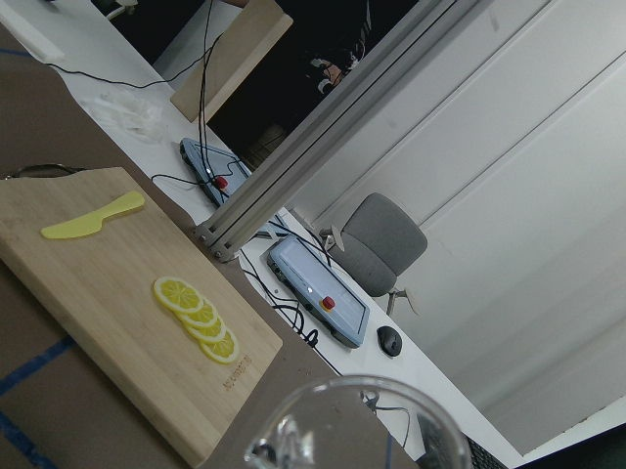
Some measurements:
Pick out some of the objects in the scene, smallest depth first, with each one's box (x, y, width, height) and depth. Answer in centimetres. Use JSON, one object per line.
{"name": "wooden cutting board", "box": [0, 168, 282, 299], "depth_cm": 43.9}
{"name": "yellow knife", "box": [40, 191, 105, 48], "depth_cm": 48.7}
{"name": "yellow lemon slice", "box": [186, 317, 41, 27], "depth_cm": 50.4}
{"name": "yellow lemon slice", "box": [154, 277, 49, 37], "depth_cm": 50.7}
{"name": "yellow lemon slice", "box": [200, 327, 40, 37], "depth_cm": 50.8}
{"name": "yellow lemon slice", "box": [177, 297, 42, 31], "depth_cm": 51.3}
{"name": "clear plastic bag", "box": [82, 90, 83, 54], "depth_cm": 99.3}
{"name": "wooden board", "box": [170, 0, 122, 121], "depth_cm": 118.7}
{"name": "black computer mouse", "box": [377, 325, 25, 32], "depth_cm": 119.6}
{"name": "gray office chair", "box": [320, 192, 107, 105], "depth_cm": 220.2}

